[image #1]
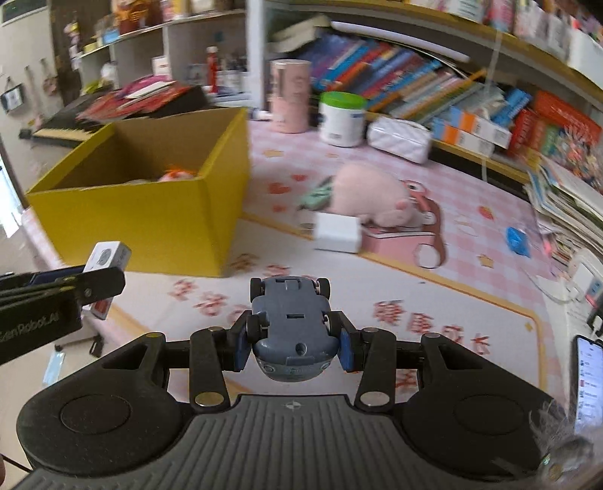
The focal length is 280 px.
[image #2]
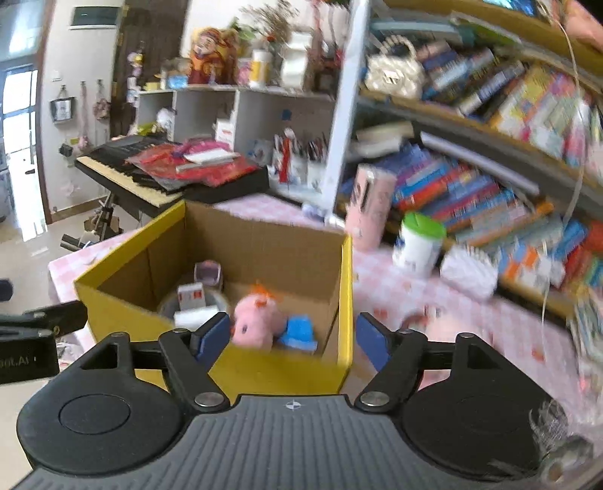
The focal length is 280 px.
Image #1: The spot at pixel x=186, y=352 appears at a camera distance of 8.4 cm.
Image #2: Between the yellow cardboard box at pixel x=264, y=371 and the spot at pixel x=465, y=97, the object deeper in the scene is the spot at pixel x=465, y=97.
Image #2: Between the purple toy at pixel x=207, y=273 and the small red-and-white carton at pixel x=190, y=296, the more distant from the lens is the purple toy.
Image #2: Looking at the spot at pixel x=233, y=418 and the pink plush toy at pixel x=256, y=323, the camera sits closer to the spot at pixel x=233, y=418.
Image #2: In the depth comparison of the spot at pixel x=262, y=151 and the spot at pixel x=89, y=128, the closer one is the spot at pixel x=262, y=151.
